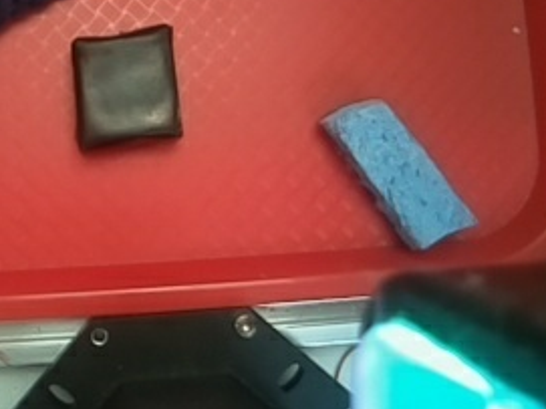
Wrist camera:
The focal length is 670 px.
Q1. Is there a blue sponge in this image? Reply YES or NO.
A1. YES.

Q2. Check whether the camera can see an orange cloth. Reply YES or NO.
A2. NO.

